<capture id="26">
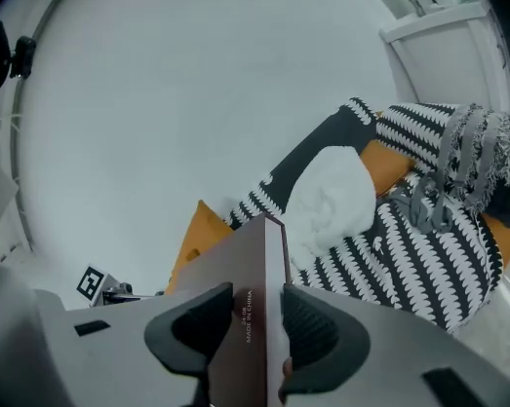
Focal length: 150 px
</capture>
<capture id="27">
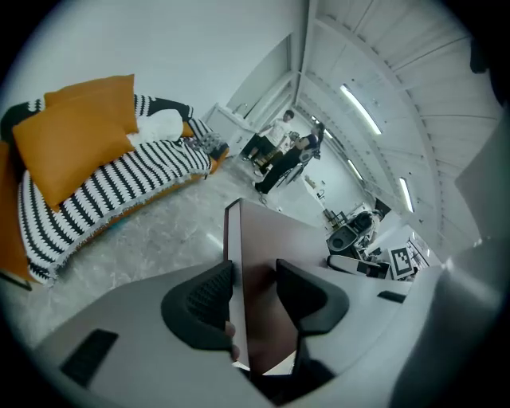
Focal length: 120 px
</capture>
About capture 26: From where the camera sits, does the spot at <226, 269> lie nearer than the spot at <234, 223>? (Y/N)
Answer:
Y.
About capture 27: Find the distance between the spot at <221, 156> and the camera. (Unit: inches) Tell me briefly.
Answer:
Roughly 49.3 in from the viewpoint.
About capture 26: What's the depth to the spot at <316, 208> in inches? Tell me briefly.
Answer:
Depth: 20.2 in.
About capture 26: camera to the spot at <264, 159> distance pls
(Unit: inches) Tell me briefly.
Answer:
25.2 in.
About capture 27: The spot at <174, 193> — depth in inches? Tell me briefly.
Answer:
It's about 41.9 in away.
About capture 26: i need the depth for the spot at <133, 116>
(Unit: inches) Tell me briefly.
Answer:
20.3 in from the camera.
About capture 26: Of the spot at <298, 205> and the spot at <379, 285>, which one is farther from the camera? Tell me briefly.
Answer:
The spot at <298, 205> lies farther out.
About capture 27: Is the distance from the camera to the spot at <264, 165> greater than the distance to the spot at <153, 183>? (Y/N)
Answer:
Y.
